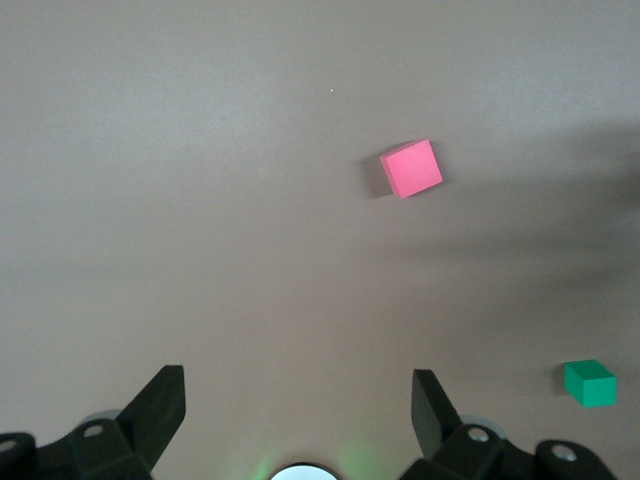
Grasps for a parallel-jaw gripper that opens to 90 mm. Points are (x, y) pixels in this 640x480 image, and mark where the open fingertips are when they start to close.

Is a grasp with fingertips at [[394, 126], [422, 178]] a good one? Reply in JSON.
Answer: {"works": false, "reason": "finger_hits_object"}

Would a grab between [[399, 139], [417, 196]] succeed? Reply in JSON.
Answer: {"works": true}

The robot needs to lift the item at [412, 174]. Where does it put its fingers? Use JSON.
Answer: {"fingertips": [[382, 179], [437, 156]]}

